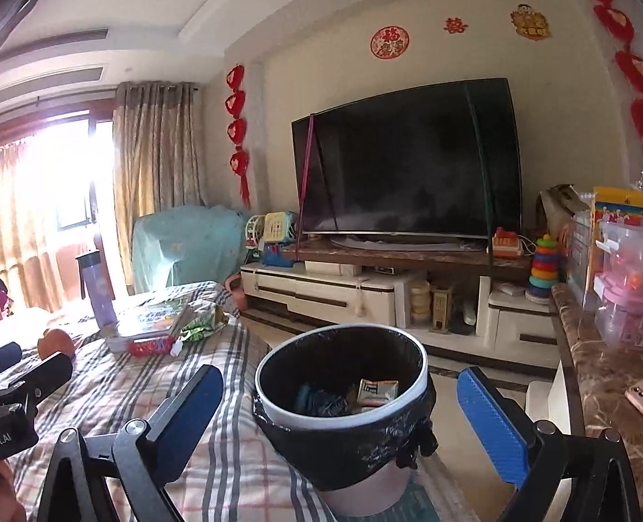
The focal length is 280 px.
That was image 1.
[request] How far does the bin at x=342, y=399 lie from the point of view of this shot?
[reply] 1.2 feet
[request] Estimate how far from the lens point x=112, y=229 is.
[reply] 6.7 feet
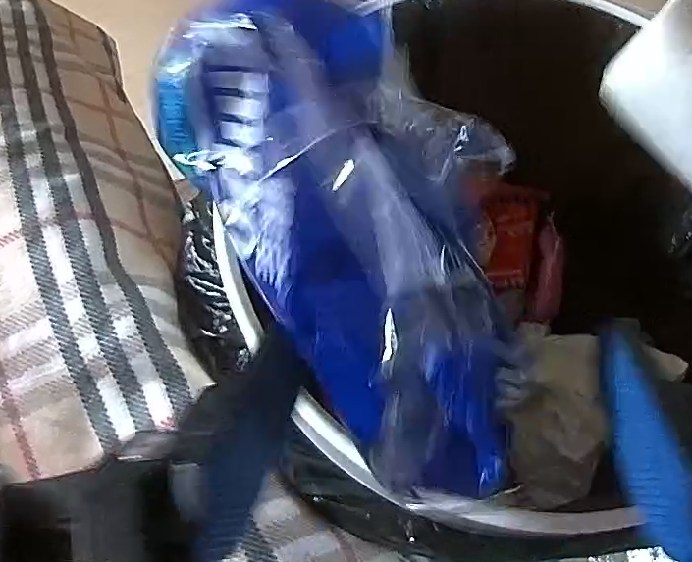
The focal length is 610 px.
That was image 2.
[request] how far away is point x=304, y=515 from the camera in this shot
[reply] 0.5 feet
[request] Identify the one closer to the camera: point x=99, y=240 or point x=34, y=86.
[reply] Point x=99, y=240
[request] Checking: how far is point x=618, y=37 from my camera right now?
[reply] 0.7 feet
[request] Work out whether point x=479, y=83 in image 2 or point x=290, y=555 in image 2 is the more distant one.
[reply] Point x=479, y=83 in image 2
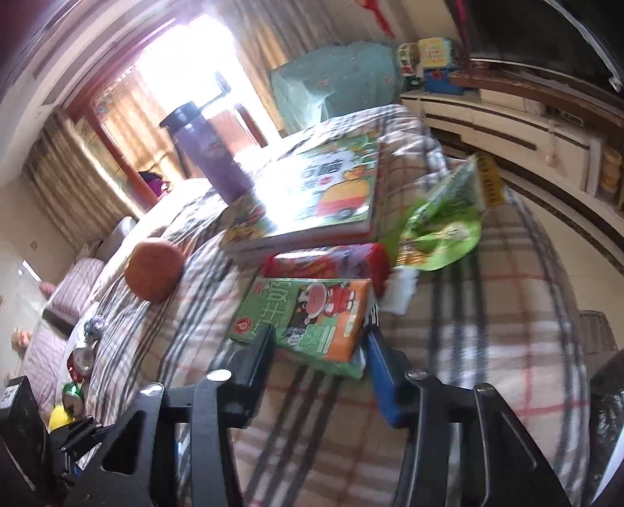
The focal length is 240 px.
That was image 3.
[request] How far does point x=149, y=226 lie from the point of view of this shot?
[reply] 4.7 feet
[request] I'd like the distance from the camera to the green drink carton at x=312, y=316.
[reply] 0.4 feet
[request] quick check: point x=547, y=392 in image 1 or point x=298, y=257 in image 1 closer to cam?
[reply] Point x=547, y=392 in image 1
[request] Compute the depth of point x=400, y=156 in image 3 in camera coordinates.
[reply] 0.8 feet
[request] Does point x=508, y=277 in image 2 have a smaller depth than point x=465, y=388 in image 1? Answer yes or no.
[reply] No
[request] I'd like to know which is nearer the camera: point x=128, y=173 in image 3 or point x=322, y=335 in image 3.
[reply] Point x=322, y=335 in image 3
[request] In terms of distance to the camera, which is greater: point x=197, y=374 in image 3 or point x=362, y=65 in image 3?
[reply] Point x=362, y=65 in image 3
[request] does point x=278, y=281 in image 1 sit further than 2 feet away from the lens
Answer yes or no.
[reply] Yes
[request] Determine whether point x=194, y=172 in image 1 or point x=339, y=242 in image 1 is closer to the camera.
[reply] Point x=339, y=242 in image 1
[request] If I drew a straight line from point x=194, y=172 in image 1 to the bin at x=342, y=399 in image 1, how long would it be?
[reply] 9.4 feet
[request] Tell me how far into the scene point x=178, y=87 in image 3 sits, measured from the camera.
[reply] 7.4 feet
